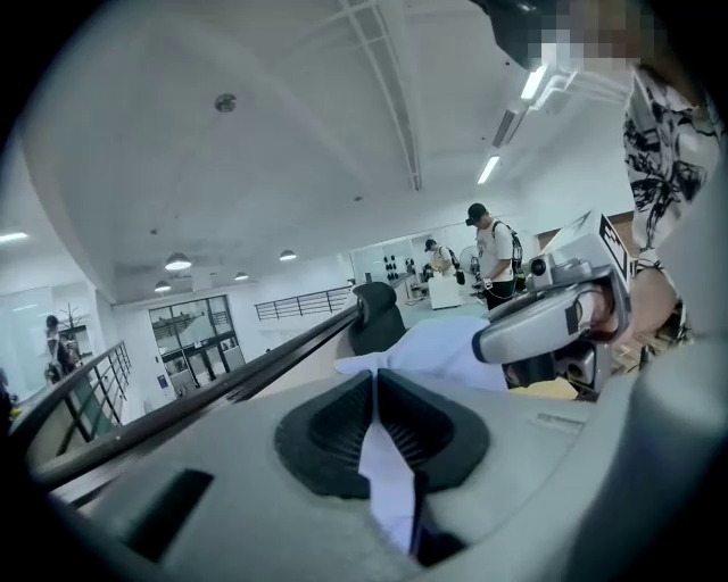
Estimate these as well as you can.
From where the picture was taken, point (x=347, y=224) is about 5.1 m away.
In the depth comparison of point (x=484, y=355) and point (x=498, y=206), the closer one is point (x=484, y=355).
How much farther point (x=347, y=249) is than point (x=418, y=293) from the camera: 1.8 m.
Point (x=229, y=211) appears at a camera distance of 3.3 m.
